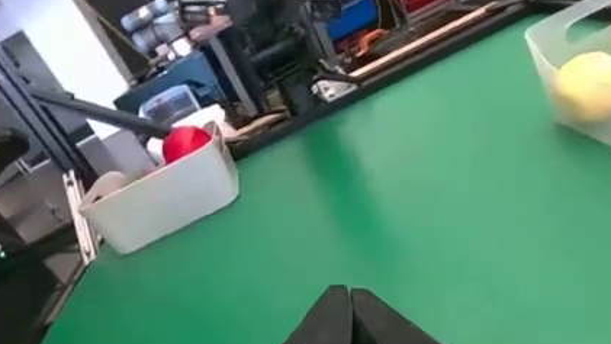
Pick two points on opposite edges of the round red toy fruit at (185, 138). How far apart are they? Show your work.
Physical size ≈ 5.7 cm
Edges: (162, 150), (204, 129)
Apparent size = √((204 - 162)² + (150 - 129)²) = 47 px
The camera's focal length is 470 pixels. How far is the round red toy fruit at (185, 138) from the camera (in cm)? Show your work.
Distance = focal length × physical size / apparent size = 470 × 5.7 / 47 = 57.0 cm
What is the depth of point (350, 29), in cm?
344.6
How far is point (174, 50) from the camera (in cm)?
262.1
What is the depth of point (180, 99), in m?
2.64
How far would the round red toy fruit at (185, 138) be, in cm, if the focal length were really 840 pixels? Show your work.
Distance = focal length × physical size / apparent size = 840 × 5.7 / 47 = 101.9 cm
